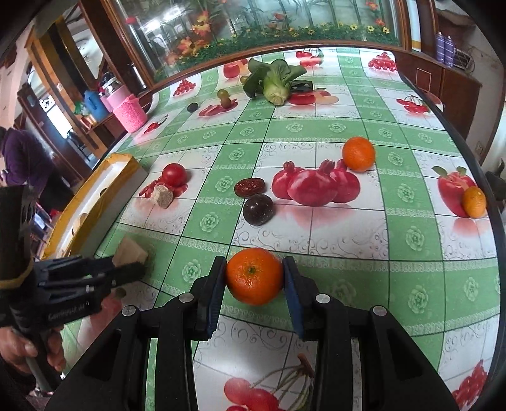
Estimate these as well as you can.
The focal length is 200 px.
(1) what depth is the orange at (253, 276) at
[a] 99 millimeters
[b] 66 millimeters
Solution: a
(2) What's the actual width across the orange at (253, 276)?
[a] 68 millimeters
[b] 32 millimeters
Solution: b
